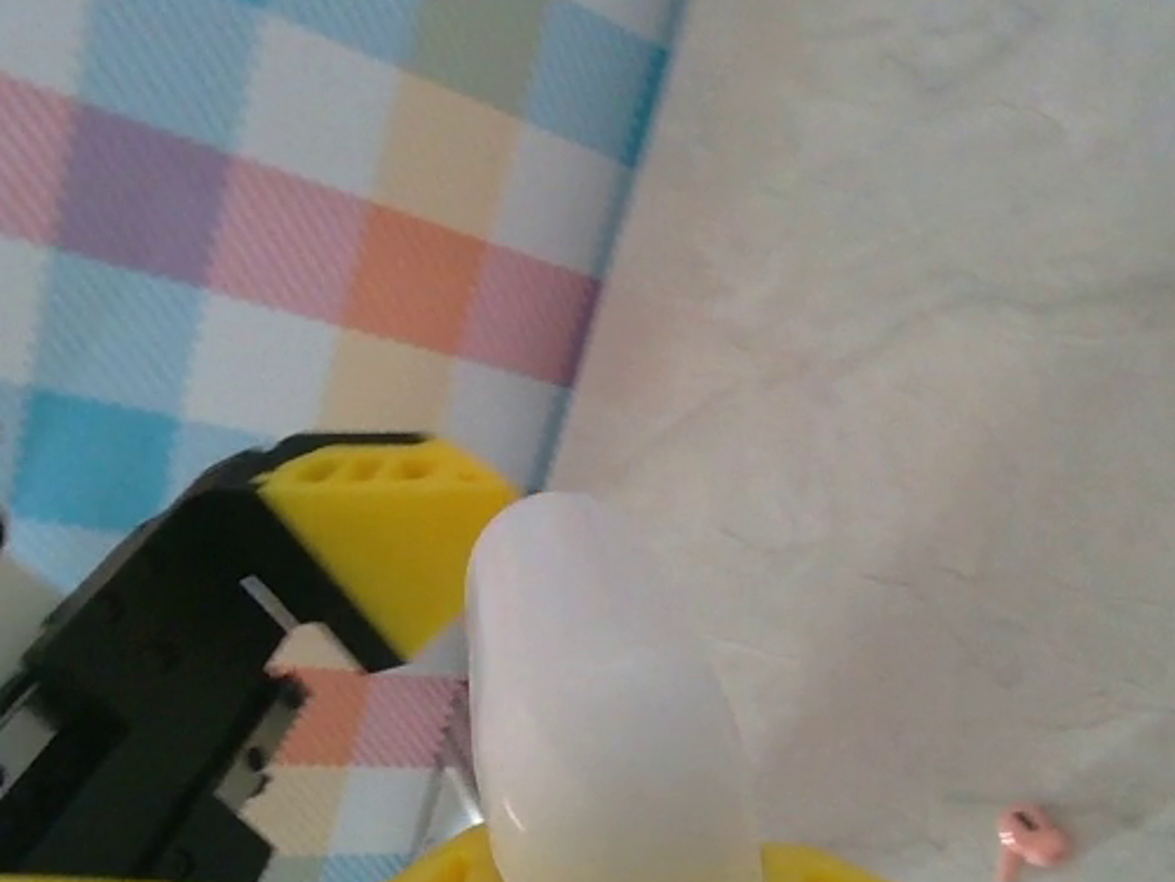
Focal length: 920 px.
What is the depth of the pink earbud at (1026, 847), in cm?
28.4
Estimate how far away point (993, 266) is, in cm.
36.8
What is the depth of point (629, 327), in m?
0.621
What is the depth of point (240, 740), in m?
0.216
